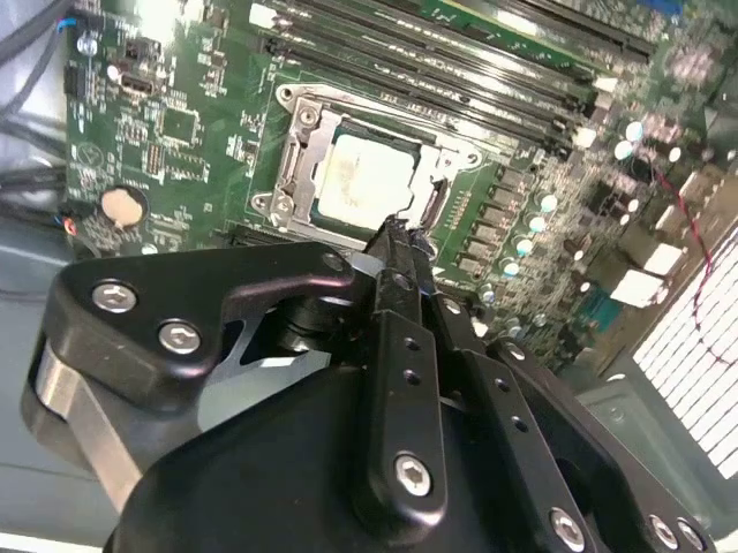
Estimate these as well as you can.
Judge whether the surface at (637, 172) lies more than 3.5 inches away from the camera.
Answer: yes
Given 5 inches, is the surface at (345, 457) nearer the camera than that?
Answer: yes
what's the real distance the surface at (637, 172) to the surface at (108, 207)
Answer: ~10.4 inches
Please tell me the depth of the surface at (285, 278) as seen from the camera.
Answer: ~3.8 inches
